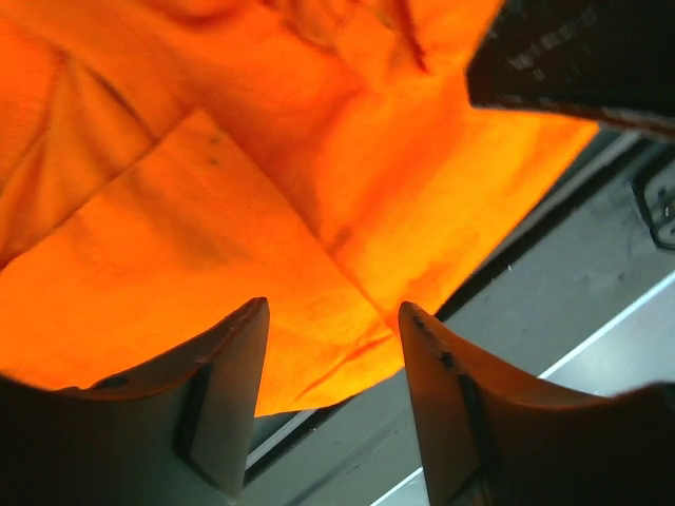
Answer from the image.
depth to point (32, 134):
5.5 inches
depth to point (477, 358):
3.7 inches
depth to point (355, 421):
11.5 inches
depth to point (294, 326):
7.0 inches
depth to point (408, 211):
7.1 inches
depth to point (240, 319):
4.8 inches
